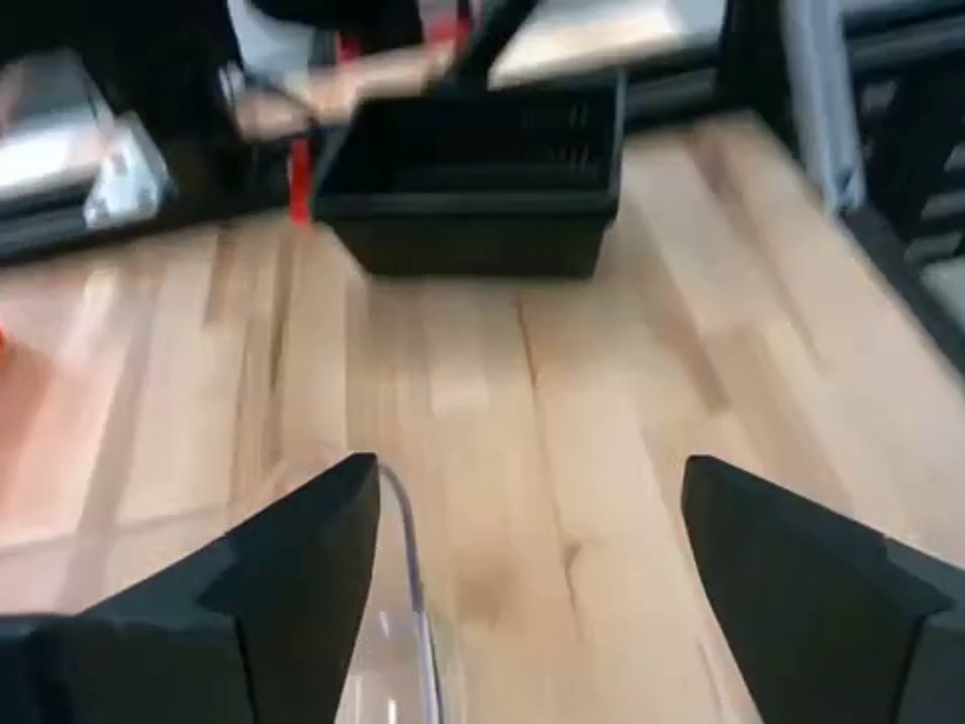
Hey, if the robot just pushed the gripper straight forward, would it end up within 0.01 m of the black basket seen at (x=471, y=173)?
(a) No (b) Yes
a
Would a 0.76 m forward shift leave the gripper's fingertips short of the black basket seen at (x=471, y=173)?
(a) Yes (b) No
b
